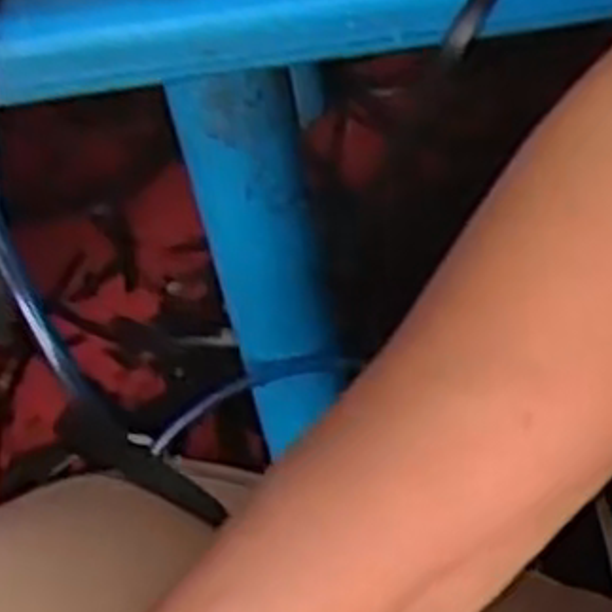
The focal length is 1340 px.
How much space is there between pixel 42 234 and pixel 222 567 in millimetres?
949

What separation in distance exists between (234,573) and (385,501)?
32 millimetres

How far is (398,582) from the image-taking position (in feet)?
0.896

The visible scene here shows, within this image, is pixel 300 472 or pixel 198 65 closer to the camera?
pixel 300 472

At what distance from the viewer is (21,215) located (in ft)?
4.031

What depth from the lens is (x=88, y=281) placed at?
43.58 inches

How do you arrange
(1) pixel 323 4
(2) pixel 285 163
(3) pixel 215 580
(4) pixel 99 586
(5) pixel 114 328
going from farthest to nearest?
(5) pixel 114 328 → (2) pixel 285 163 → (1) pixel 323 4 → (4) pixel 99 586 → (3) pixel 215 580

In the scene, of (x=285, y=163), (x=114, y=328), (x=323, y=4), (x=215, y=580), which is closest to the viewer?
(x=215, y=580)

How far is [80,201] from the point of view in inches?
47.46

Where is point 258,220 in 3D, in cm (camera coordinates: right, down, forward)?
(-2.4, -4.3, 68.4)

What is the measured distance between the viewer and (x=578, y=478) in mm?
293

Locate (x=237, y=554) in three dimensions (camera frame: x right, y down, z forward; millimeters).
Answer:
(-13, 47, 265)

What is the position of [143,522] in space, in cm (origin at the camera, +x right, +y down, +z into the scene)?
(-4.4, 5.8, 37.3)

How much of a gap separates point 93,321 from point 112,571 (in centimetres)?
71.9

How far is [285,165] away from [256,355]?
5.61 inches

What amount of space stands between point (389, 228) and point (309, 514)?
3.077 feet

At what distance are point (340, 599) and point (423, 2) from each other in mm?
300

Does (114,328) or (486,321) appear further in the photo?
(114,328)

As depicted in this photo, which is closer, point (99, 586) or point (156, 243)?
point (99, 586)

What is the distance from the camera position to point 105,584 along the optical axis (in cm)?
36.1

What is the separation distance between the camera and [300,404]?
790mm

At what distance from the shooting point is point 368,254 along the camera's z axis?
3.953 feet

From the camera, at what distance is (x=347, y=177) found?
118.2cm
